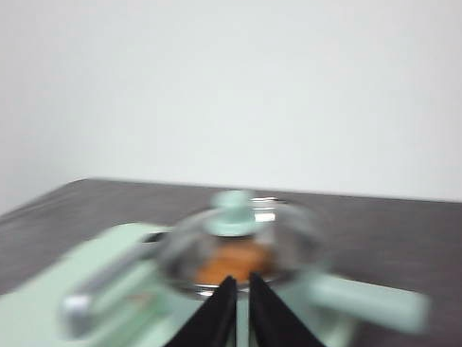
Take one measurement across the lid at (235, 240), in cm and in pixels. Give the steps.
Real span ≈ 15.2 cm
Endpoints: (160, 262), (315, 217)
Apparent span = √((315 − 160)² + (262 − 217)²) = 161 px
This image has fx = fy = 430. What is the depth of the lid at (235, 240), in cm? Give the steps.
Distance from the camera = focal length × real span / apparent span = 430 × 15.2 / 161 = 40.6 cm
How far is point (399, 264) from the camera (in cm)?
56.1
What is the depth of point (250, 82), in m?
0.783
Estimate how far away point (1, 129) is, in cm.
115.6
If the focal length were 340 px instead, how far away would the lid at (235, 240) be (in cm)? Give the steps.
Distance from the camera = focal length × real span / apparent span = 340 × 15.2 / 161 = 32.1 cm
